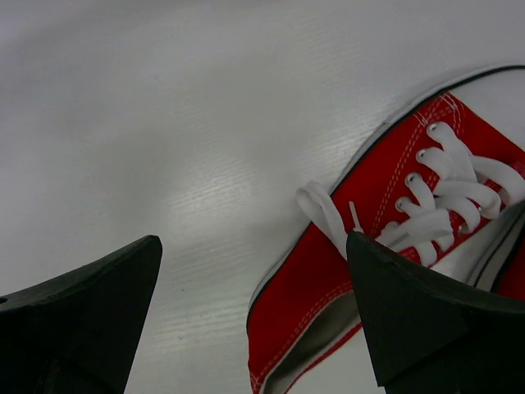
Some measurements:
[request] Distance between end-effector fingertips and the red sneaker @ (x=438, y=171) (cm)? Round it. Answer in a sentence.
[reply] The straight-line distance between the gripper tips and the red sneaker @ (x=438, y=171) is 11 cm.
